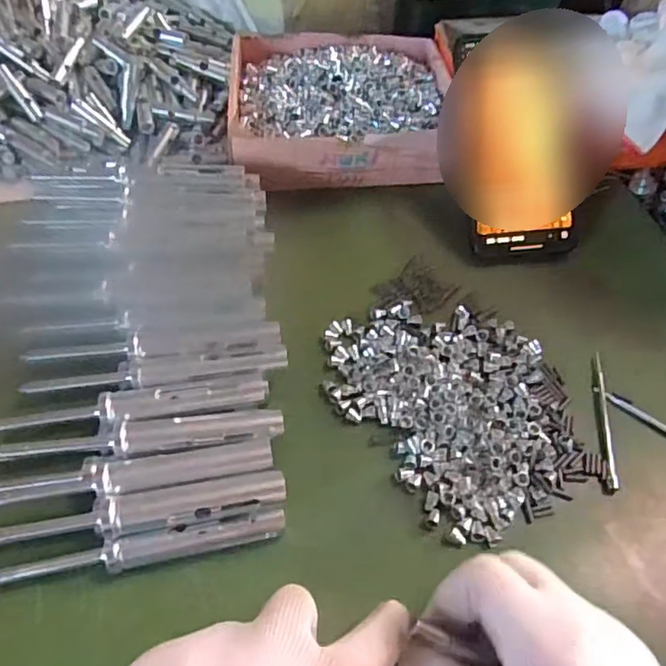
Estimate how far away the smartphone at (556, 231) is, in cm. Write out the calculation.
Opposite edges: (477, 34), (496, 258)
Physical size across the line of sight: about 15.8 cm
Size in the image = sqrt((496 - 477)^2 + (258 - 34)^2) = 225 px
Focal length: about 590 px
Distance = focal length * physical size / size in the image = 590 * 15.8 / 225 = 41.4 cm
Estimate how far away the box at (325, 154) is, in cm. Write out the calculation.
Opposite edges: (228, 90), (446, 90)
Physical size across the line of sight: about 17.7 cm
Size in the image = 446 - 228 = 218 px
Distance = focal length * physical size / size in the image = 590 * 17.7 / 218 = 47.9 cm
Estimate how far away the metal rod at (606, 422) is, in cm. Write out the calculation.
Opposite edges: (595, 353), (613, 493)
Physical size across the line of sight: about 8.4 cm
Size in the image = sqrt((613 - 595)^2 + (493 - 353)^2) = 141 px
Distance = focal length * physical size / size in the image = 590 * 8.4 / 141 = 35.1 cm
